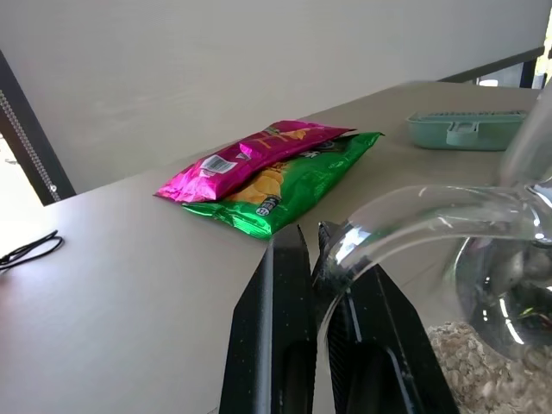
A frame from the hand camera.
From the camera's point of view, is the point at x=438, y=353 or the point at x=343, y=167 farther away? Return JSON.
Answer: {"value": "point at x=343, y=167"}
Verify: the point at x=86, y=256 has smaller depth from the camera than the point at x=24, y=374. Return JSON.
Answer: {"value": false}
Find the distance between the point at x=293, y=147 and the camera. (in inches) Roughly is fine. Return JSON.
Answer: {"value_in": 14}
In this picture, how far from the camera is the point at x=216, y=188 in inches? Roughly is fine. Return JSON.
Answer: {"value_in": 13}
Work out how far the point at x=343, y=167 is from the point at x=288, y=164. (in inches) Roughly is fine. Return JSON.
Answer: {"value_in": 2}
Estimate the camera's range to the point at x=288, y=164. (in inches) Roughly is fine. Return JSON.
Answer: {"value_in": 14}
